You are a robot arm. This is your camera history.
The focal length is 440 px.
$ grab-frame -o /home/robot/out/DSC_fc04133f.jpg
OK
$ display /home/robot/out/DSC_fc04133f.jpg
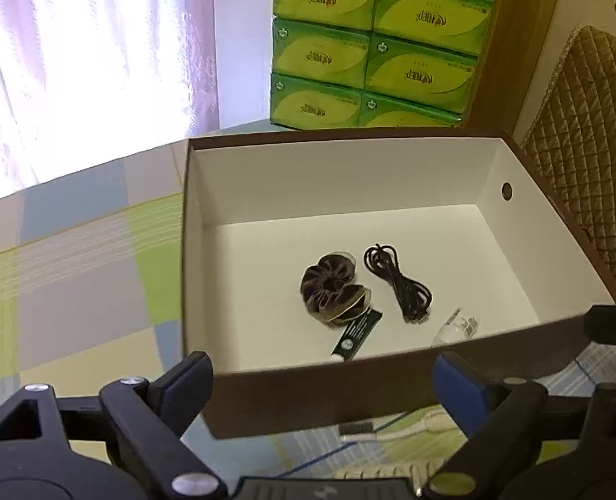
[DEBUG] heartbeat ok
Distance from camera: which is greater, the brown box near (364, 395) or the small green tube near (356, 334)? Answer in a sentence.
The small green tube is more distant.
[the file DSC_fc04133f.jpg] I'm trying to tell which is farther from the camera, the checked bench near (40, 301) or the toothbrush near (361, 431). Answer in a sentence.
The checked bench is the more distant one.
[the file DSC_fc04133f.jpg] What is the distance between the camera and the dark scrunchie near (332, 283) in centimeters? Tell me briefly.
Around 41.1 centimeters.
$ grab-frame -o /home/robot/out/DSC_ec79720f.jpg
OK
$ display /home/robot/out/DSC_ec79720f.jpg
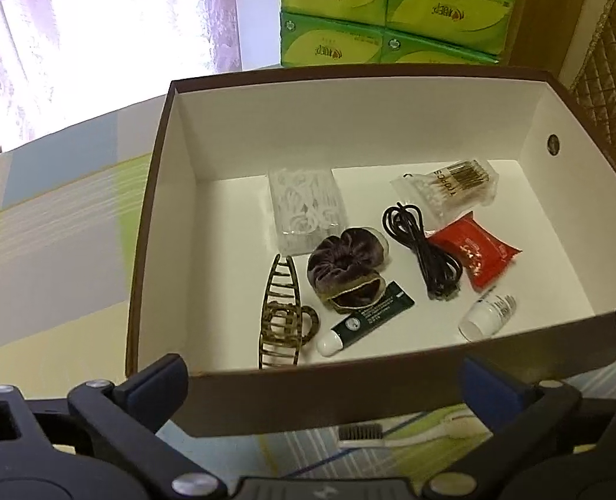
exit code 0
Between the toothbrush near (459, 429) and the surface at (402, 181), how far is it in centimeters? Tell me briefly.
Roughly 23.2 centimeters.
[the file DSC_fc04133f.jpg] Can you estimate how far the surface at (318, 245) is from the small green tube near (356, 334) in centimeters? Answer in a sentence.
The distance is about 12.3 centimeters.
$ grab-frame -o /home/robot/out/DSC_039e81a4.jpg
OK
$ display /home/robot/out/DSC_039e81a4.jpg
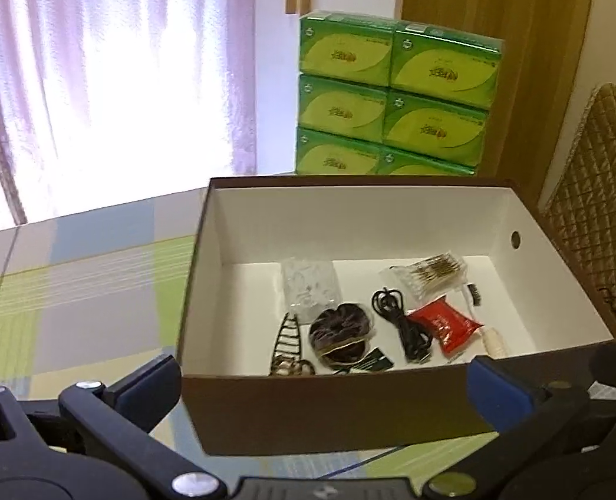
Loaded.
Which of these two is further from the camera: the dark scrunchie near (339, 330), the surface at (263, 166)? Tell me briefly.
The surface at (263, 166), I'd say.
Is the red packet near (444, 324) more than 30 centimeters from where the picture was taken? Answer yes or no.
yes
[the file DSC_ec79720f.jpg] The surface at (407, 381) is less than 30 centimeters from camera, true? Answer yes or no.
yes
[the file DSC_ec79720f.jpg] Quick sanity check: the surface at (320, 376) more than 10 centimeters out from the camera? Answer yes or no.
yes
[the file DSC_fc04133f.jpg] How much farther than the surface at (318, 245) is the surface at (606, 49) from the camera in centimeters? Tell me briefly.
Close to 17.4 centimeters.
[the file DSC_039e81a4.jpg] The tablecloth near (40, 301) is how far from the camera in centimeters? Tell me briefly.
Roughly 45.4 centimeters.
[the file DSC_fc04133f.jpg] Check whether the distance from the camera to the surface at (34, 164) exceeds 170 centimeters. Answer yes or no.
no
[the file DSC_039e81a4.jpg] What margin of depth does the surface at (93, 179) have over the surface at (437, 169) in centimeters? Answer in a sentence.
I'd say 82.9 centimeters.
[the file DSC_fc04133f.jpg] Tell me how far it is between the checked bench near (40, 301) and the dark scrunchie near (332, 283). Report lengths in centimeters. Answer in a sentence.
It comes to 30.7 centimeters.
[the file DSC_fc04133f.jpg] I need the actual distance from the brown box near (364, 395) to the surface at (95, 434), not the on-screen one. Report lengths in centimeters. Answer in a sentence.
It's about 23.6 centimeters.
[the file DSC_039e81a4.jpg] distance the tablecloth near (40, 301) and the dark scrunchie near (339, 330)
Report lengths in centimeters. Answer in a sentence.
They're about 35.2 centimeters apart.
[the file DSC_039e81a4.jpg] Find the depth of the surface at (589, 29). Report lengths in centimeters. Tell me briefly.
Looks like 73.5 centimeters.
